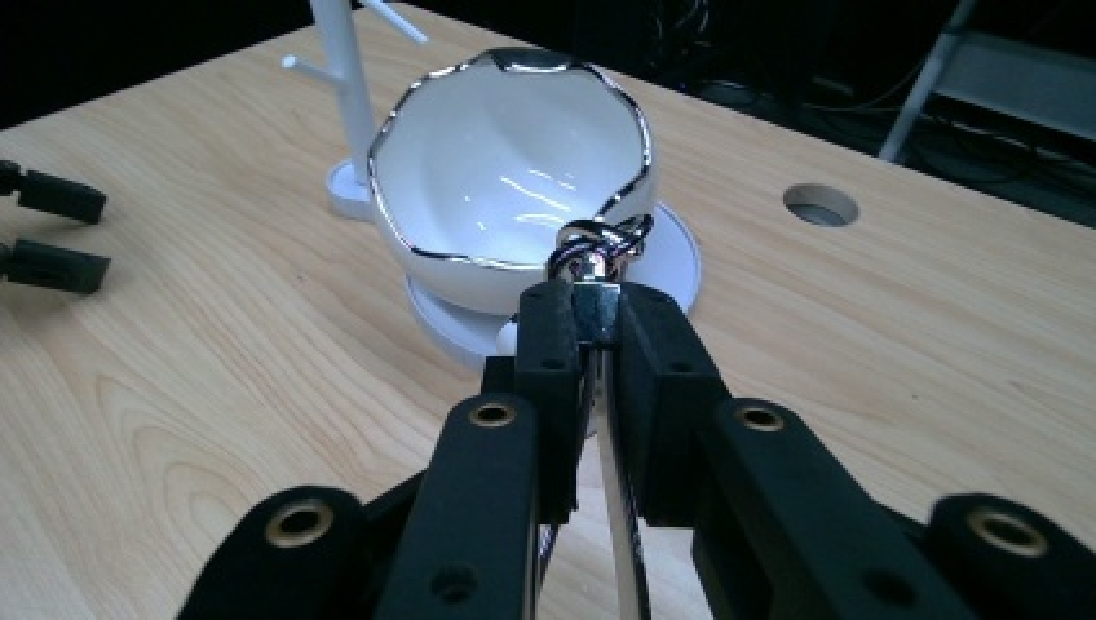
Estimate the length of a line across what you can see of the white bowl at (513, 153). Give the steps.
Actual size ~ 12.8 cm
Opposite edges: (390, 249), (615, 88)
Size in the image = sqrt((615 - 390)**2 + (249 - 88)**2) = 277 px
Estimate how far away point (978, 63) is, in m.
1.268
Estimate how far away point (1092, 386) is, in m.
0.275
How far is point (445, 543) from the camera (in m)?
0.052
